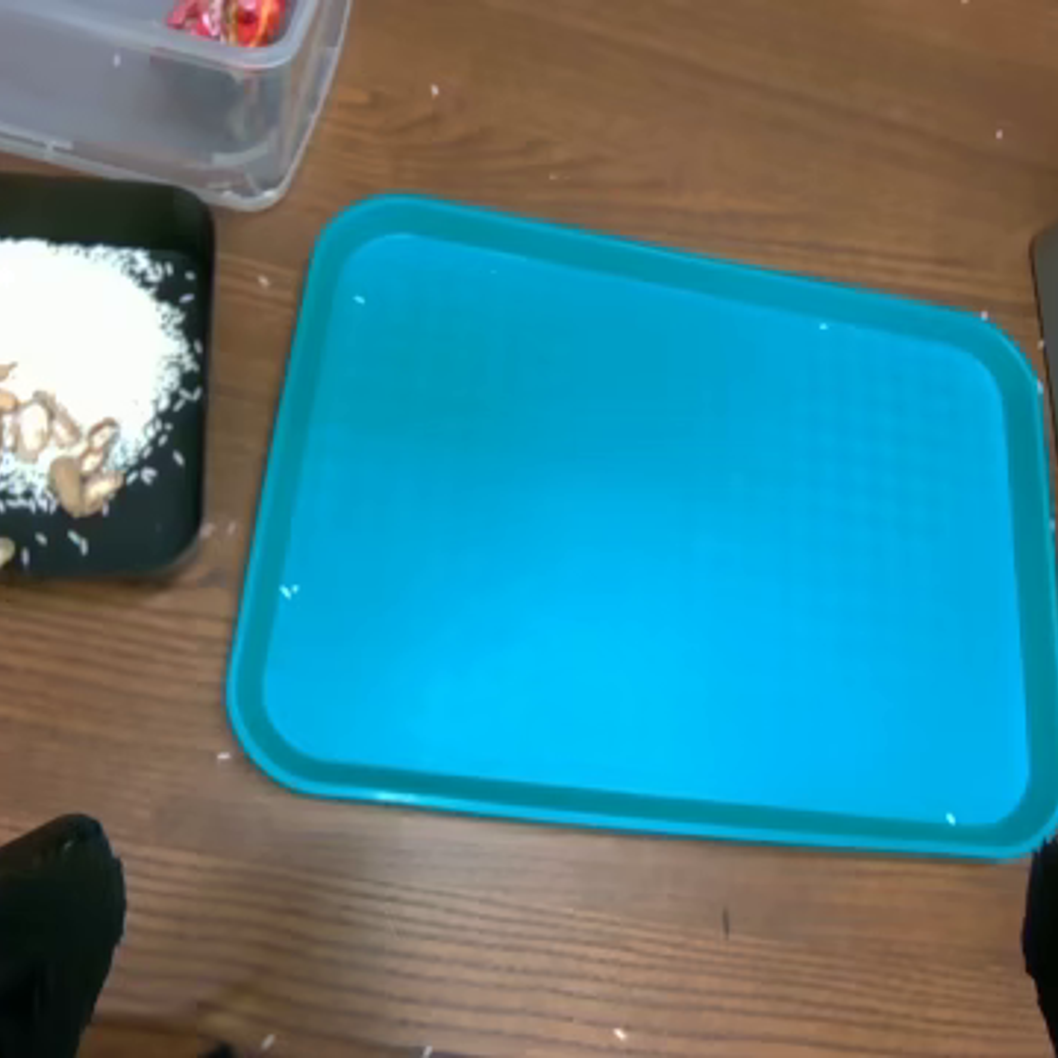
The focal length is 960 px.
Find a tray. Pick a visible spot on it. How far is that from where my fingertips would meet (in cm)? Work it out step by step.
Where the fingertips would meet: at (567, 870), depth ≈ 9.5 cm
Tray: at (653, 568), depth ≈ 47.9 cm
Ahead = object depth - fingertip depth = 47.9 - 9.5 = 38.4 cm
Right of the fingertips ≈ 3.9 cm
Down from the fingertips ≈ -1.6 cm
Total distance = √(ahead² + right² + down²) = √(38.4² + 3.9² + (-1.6)²) = 38.6 cm
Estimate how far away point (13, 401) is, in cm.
42.2
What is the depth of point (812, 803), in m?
0.462
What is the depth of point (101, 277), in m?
0.454
